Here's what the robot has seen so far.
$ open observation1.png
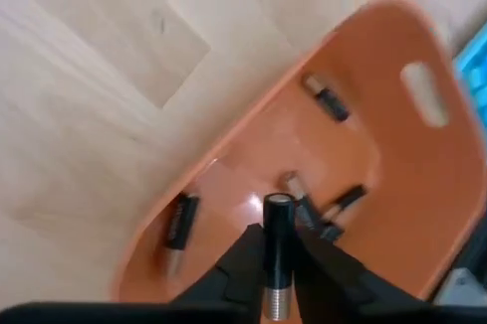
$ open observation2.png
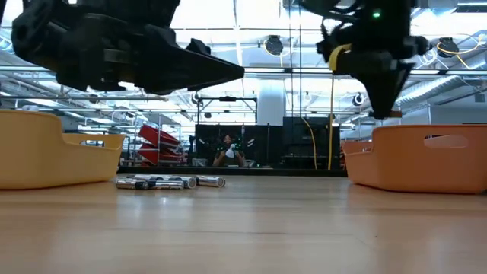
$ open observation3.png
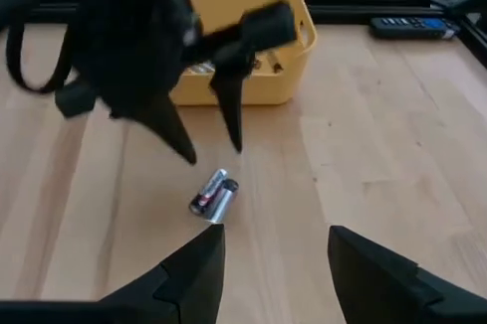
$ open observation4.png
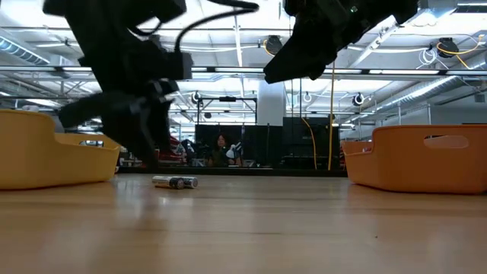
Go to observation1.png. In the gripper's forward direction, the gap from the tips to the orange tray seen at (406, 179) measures 5 in.
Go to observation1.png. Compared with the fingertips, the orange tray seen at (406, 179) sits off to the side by 4 in right.
